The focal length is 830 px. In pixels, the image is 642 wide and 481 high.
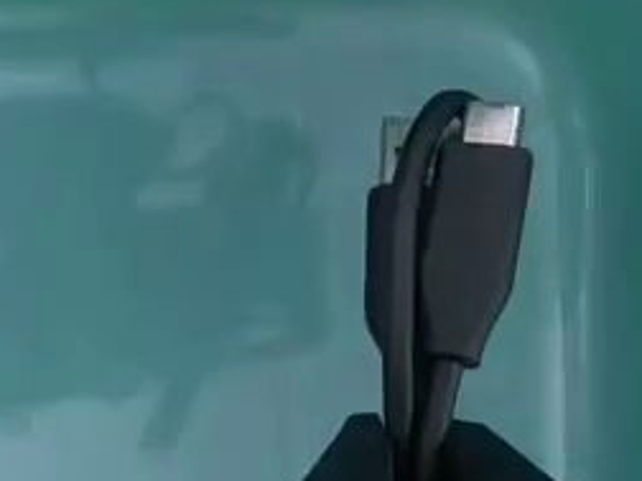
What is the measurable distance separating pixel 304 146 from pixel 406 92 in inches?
0.90

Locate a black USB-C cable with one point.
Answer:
(449, 225)

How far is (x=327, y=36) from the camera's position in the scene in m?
0.16

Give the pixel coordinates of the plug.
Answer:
[411,388]

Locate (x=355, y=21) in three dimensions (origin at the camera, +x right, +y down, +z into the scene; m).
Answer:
(0.007, -0.041, 0.160)

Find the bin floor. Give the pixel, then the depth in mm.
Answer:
(39, 355), 150 mm

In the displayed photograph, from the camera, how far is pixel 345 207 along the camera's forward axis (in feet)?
0.53

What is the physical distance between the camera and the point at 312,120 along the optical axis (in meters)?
0.16

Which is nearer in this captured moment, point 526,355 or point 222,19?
point 222,19

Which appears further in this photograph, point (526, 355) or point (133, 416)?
point (526, 355)

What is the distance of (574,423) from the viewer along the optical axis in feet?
0.59

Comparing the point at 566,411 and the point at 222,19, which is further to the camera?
the point at 566,411

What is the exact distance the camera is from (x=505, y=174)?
8.6cm

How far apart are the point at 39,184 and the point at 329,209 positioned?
0.05 m

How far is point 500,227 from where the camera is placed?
0.279ft

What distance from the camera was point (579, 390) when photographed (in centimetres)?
17.8

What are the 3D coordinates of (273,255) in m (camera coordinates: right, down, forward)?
(-0.009, 0.003, 0.159)

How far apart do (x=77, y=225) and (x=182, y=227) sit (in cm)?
1.9

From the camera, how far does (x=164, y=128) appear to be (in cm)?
15.2

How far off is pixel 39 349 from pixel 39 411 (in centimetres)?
1.1
